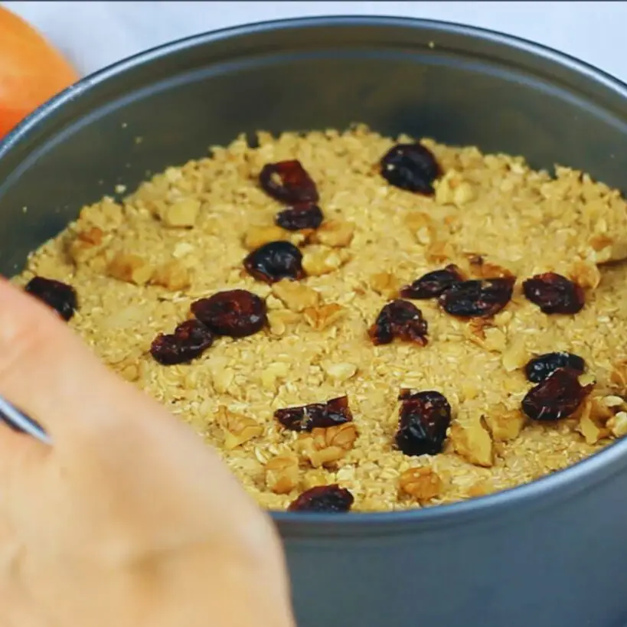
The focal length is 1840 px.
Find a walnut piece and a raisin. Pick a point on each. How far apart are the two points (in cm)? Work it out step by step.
Walnut piece: at (328, 443), depth ≈ 44.0 cm
Raisin: at (315, 415), depth ≈ 44.7 cm
Gap across the image ≈ 0.7 cm
Depth gap = 44.7 - 44.0 = 0.7 cm
Distance = sqrt(gap across the image^2 + depth gap^2) = sqrt(0.7^2 + 0.7^2) = 1.0 cm
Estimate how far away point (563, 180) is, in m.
0.521
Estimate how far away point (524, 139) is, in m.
0.527
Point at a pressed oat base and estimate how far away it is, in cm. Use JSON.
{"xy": [354, 287], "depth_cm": 48.8}
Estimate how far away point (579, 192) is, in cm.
51.7
